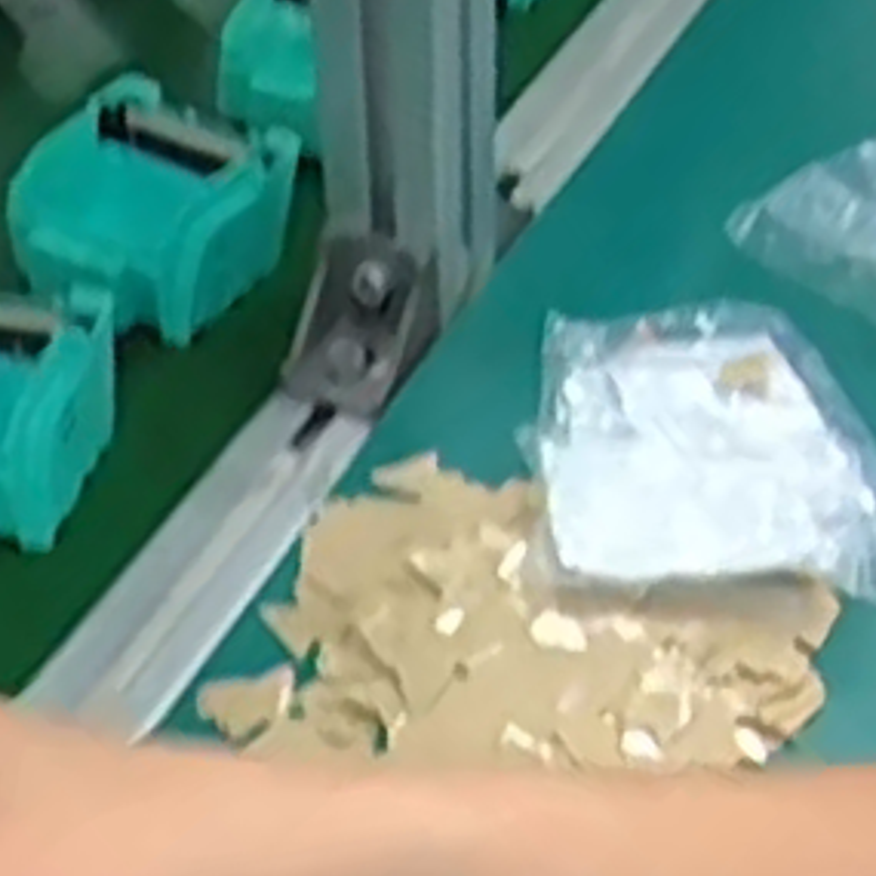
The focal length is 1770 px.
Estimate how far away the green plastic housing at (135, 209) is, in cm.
59.8
